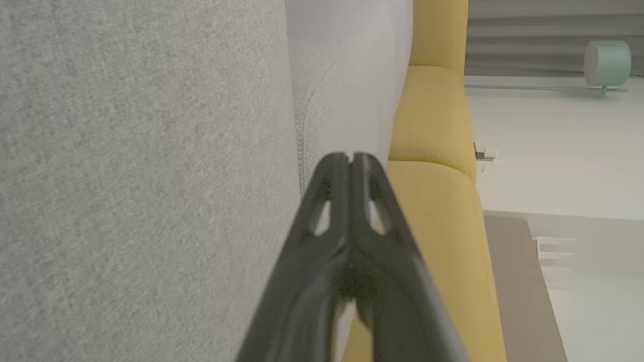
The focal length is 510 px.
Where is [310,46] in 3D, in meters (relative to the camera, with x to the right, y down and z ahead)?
(-0.019, -0.215, 0.800)

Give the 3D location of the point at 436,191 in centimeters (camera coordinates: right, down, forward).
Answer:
(35.8, 3.3, 160.2)

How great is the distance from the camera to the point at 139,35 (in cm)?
18.7

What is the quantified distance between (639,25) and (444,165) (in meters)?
2.564

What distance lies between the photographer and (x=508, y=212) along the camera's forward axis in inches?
79.96

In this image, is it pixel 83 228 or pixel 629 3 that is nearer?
pixel 83 228

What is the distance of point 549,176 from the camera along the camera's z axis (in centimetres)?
228.4

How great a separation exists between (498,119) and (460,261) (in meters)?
1.846

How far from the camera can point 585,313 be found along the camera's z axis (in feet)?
6.230

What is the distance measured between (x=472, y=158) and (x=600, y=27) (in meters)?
2.247

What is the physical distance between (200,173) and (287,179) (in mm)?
158

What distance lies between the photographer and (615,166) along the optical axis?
2330 mm

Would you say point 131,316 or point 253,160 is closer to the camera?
point 131,316

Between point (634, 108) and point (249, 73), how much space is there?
3.387m

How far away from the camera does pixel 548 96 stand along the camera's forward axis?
10.685 ft

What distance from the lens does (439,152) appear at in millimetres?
1829

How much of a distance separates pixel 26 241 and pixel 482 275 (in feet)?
4.068

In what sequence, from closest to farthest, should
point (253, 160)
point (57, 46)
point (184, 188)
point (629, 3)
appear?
point (57, 46), point (184, 188), point (253, 160), point (629, 3)

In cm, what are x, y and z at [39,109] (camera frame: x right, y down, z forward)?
(-8.0, -2.1, 14.6)

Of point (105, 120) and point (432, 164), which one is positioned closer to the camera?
point (105, 120)

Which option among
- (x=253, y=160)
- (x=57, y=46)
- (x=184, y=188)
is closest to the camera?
(x=57, y=46)

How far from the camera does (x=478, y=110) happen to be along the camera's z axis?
3089 millimetres

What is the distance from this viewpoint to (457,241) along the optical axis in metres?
1.369
